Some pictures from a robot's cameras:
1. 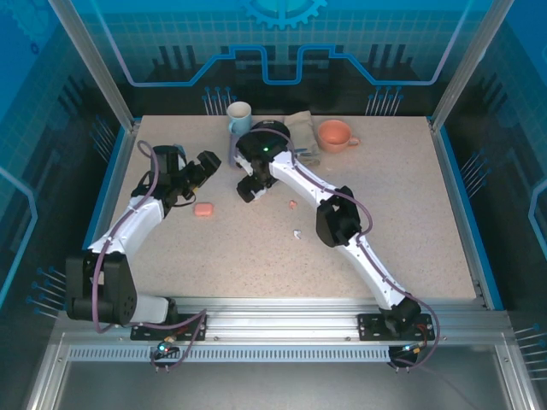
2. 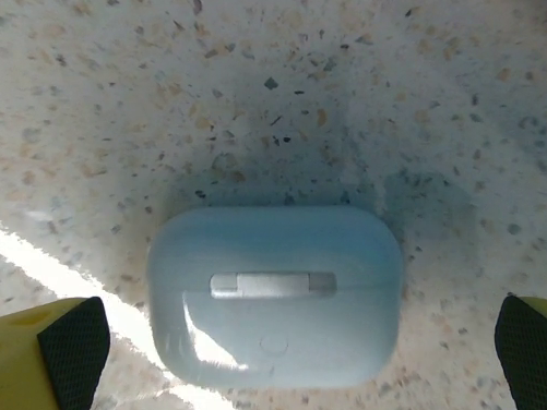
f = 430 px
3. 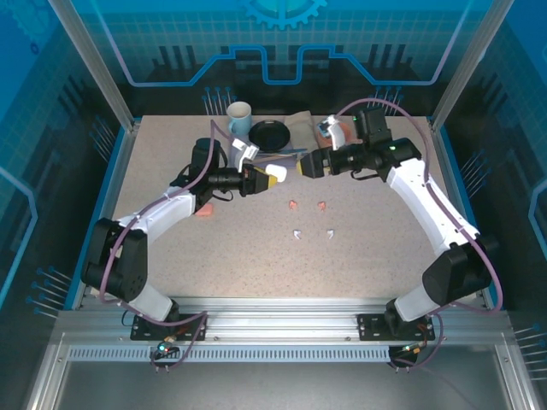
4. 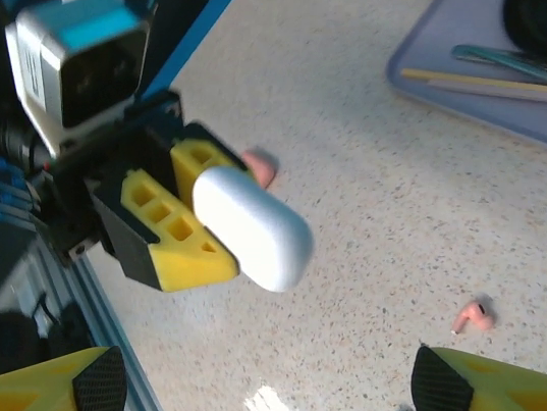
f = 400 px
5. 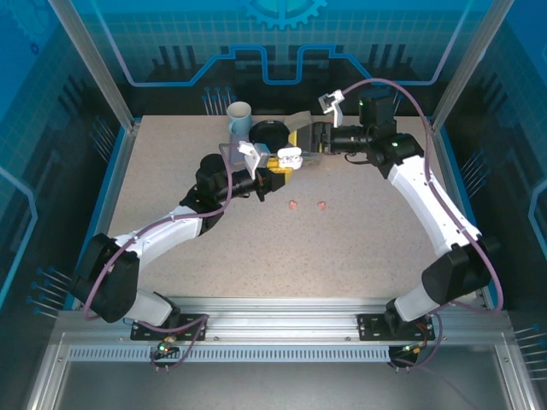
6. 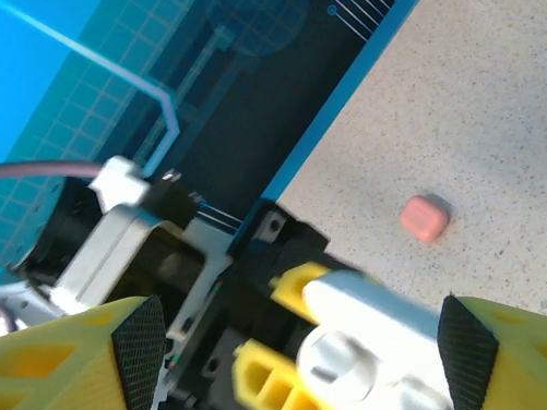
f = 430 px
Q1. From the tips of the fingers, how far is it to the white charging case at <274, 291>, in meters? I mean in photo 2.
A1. approximately 0.008 m

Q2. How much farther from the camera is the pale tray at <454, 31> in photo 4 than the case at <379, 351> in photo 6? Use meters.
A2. 0.282 m

